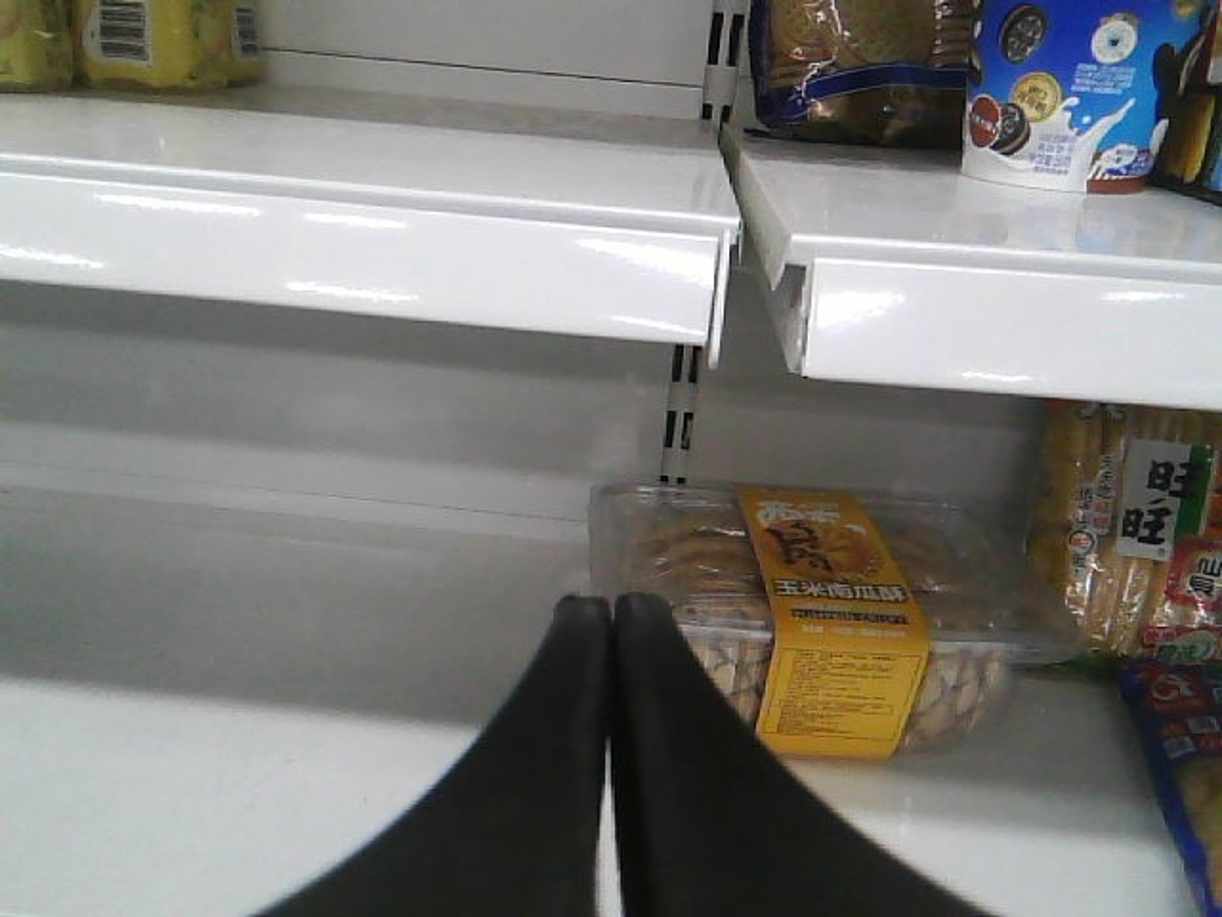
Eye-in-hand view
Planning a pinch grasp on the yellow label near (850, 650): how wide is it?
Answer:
About 73 mm.
